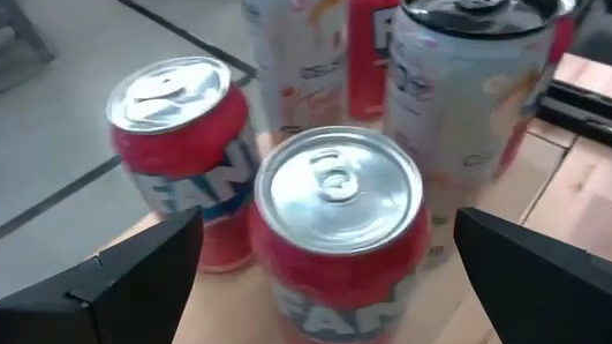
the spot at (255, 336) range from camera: 21.2 cm
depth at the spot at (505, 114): 14.3 cm
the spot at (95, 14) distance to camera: 292.7 cm
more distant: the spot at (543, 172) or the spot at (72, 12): the spot at (72, 12)
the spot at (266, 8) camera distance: 18.1 cm
